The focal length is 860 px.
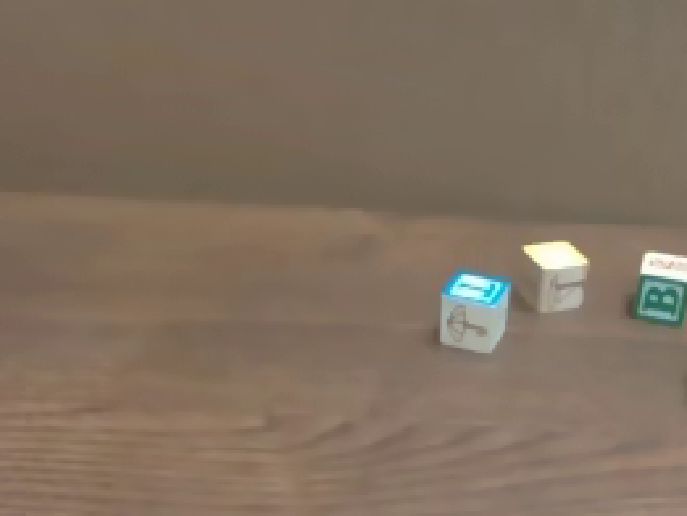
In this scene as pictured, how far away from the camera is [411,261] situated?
54.6 cm

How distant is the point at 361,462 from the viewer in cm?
36.9

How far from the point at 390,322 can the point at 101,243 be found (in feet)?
0.686

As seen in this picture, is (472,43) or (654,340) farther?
(472,43)

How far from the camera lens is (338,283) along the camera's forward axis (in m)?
0.520

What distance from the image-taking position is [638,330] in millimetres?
467

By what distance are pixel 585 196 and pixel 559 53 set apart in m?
0.104

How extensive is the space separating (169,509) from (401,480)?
95mm

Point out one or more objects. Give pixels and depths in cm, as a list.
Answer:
- cardboard wall (448, 14): 57.2 cm

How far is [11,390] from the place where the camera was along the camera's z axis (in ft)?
1.390

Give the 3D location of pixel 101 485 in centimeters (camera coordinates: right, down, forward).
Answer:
(-9.9, 9.4, 36.0)

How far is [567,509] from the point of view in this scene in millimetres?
337

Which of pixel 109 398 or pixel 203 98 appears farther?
pixel 203 98

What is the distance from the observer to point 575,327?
0.471m

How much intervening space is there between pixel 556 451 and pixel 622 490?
36mm

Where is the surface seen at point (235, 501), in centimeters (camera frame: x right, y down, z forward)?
(-4.3, 9.9, 34.9)

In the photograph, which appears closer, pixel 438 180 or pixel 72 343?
pixel 72 343

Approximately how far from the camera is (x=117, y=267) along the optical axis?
54.3 centimetres
